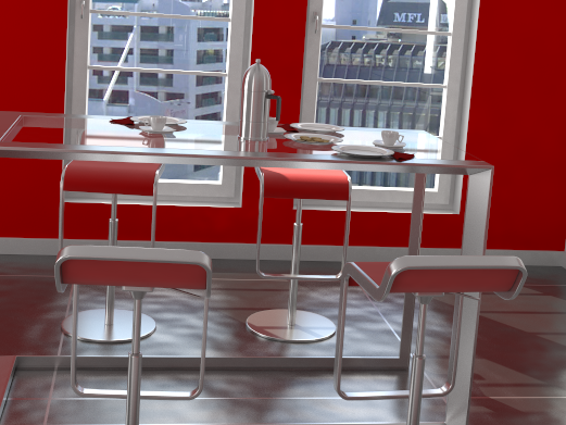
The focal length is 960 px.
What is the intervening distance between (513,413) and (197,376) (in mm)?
1232

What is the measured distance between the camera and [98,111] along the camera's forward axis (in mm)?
5380

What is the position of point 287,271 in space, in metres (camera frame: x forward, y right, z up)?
(5.39, 0.02, -0.32)

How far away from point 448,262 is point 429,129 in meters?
3.20

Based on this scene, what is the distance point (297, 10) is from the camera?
5.29 metres

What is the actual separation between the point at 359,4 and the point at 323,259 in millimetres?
1484

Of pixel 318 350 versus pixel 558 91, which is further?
pixel 558 91

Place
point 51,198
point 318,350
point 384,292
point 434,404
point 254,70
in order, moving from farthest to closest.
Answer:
point 51,198, point 318,350, point 434,404, point 254,70, point 384,292

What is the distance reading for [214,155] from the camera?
3.06 metres

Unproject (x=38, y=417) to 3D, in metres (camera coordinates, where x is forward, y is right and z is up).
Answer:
(3.44, -0.85, -0.71)

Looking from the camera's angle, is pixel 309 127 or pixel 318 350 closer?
pixel 309 127

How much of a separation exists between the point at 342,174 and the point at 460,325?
1.36m

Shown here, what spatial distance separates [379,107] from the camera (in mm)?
5622

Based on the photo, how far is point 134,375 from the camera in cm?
277

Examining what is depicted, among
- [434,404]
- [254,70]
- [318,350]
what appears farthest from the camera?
[318,350]

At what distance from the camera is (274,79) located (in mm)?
5363

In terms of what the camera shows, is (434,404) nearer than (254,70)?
No

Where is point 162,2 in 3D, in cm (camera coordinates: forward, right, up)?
(529, -67, 117)

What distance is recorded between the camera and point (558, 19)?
553cm

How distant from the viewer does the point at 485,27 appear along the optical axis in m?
5.48

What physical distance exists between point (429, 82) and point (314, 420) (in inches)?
105

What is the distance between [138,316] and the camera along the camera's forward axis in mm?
2738

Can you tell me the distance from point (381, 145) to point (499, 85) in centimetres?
239
